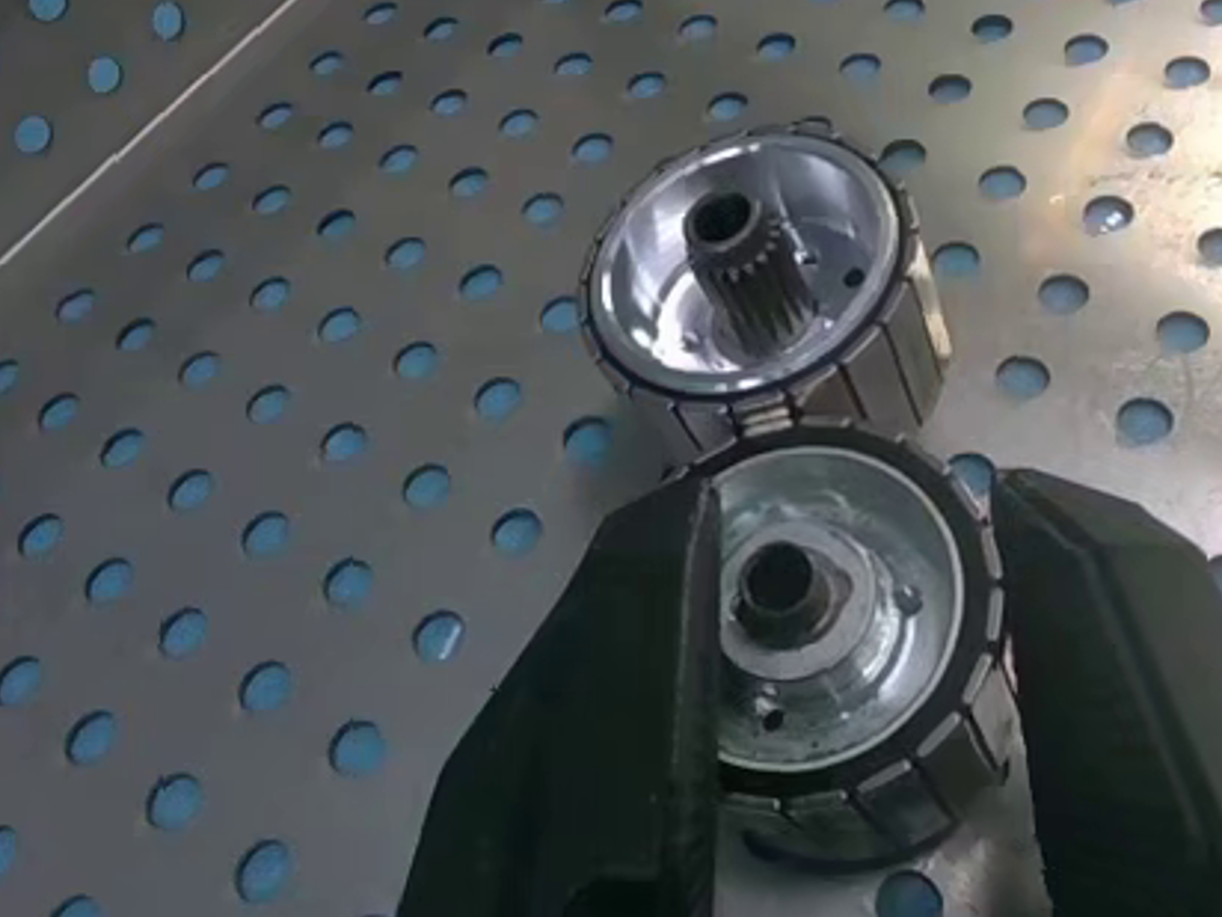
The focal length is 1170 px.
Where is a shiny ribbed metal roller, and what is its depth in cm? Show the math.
Position in the image: (754, 286)
Edges: (586, 313), (927, 267)
Size in pixels = sqrt((927 - 586)^2 + (313 - 267)^2) = 344 px
Physical size: about 3.6 cm
Depth = focal length * physical size / size in pixels = 1170 * 3.6 / 344 = 12.2 cm
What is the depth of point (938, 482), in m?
0.101
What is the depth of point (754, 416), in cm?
11.7
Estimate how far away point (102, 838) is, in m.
0.134
